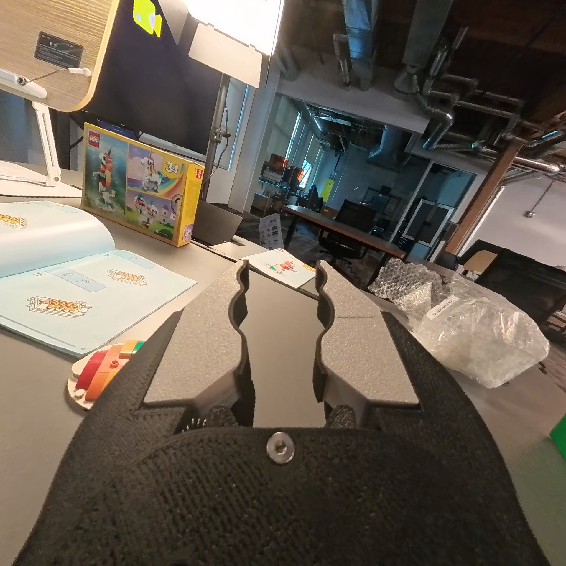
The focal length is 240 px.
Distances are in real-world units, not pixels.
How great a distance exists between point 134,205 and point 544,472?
0.62m

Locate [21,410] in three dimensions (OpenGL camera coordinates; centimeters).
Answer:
(-14.9, -7.2, -13.5)

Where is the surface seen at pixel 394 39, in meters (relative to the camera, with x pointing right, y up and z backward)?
(1.508, 3.286, -3.210)

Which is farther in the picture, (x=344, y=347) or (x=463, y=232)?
(x=463, y=232)

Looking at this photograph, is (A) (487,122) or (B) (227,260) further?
(A) (487,122)

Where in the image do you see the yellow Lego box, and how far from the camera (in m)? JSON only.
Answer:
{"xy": [141, 187], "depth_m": 0.396}

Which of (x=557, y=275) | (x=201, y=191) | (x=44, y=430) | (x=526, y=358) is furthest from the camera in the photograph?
(x=557, y=275)

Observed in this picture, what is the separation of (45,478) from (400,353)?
0.17 m

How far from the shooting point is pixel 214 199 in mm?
4994

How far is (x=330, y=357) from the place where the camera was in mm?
75

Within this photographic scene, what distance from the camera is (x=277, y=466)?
4.7 centimetres

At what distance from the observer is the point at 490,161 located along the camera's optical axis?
175.32 inches

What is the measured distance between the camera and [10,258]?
0.728 ft

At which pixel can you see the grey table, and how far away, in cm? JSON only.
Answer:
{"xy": [36, 413], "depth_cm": 13.6}

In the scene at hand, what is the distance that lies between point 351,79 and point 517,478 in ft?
17.56

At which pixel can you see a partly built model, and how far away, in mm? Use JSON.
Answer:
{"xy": [101, 370], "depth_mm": 161}

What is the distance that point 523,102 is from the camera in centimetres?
334.4

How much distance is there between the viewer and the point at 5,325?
0.573 ft

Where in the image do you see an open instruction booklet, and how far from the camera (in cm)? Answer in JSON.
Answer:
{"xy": [76, 291], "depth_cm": 23.2}

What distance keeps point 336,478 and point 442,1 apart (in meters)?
3.68

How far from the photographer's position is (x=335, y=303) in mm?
98

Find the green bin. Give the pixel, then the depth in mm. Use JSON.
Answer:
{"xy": [559, 434], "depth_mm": 267}
